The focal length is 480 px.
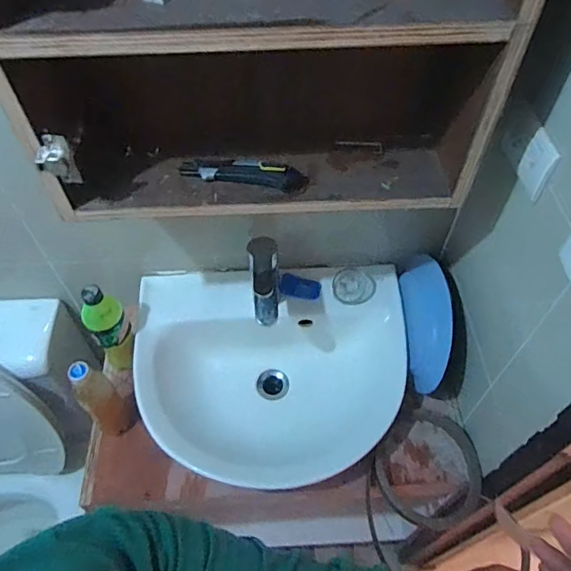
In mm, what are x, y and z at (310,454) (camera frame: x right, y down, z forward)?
(41, 274, 776)

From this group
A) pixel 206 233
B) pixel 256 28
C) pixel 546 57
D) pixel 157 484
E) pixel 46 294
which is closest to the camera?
pixel 256 28

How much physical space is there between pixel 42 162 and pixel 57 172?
1.9cm

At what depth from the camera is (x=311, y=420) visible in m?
0.85

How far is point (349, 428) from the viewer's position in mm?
802

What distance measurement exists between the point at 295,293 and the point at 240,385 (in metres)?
0.21

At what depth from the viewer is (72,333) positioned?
0.95 m

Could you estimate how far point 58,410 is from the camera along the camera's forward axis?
0.99 meters

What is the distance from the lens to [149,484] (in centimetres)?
78.2

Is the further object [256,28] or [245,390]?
[245,390]

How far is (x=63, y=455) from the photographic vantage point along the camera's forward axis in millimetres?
1017

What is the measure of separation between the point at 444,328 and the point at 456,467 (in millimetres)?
230

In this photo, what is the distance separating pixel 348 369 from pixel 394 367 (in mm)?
96

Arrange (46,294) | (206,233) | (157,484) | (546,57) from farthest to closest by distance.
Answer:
(46,294) → (206,233) → (157,484) → (546,57)

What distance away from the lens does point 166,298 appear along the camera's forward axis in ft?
2.88

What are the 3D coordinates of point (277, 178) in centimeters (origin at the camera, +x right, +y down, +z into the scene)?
(-1.0, -13.2, 59.2)

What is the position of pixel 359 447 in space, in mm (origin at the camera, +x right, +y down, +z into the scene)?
(117, 255, 755)

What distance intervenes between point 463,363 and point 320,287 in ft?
0.92

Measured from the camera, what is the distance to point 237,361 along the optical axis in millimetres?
917

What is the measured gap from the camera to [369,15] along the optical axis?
1.433 ft

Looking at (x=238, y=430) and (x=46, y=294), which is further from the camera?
(x=46, y=294)

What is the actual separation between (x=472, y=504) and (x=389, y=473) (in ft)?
0.43

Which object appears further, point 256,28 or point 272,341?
point 272,341
